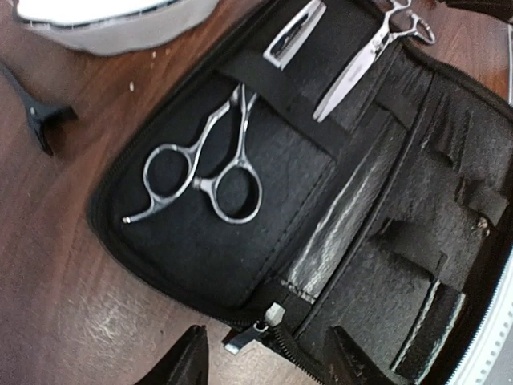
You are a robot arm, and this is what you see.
### In a left-right flipped copy of this picture, which side would the scissors near (367, 56) be on relative to the thin black clip near (42, 115), left or right?
A. right
B. left
B.

### To move the scissors near (367, 56) to the centre of the picture, should it be slid left or right?
A. right
B. left
B.

### If the thin black clip near (42, 115) were removed, would the number of items to the right of the gripper, from the camera's view, go down?
A. yes
B. no
B.

### Considering only the scissors near (367, 56) and the thin black clip near (42, 115), is the thin black clip near (42, 115) in the background or the foreground?
A. the foreground
B. the background
A.

